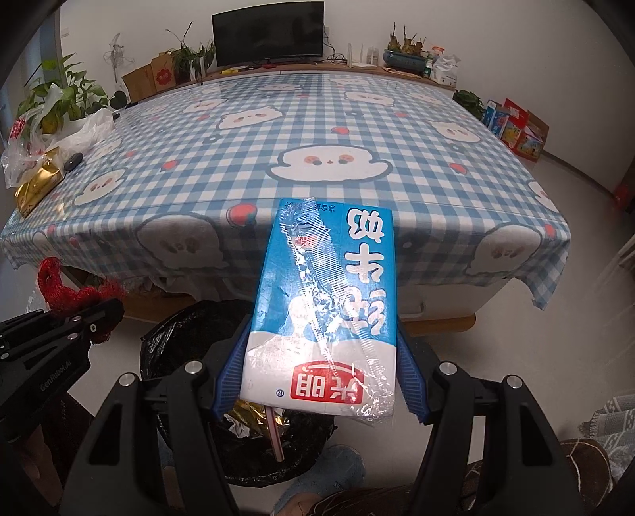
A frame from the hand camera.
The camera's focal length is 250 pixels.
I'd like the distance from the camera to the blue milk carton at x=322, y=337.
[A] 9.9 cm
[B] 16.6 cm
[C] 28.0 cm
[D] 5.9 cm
A
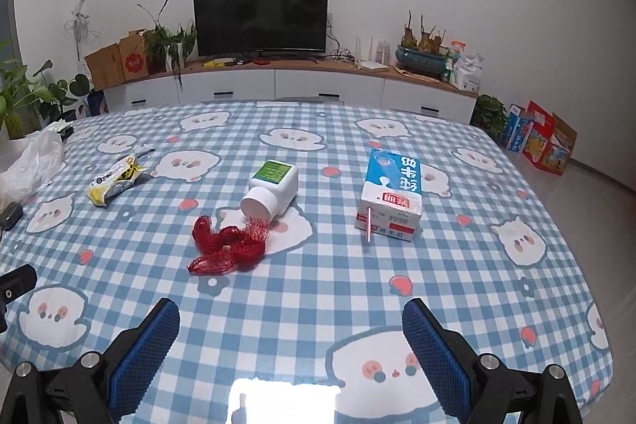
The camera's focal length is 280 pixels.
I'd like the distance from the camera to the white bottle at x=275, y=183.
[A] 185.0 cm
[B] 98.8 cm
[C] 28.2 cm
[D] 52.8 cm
C
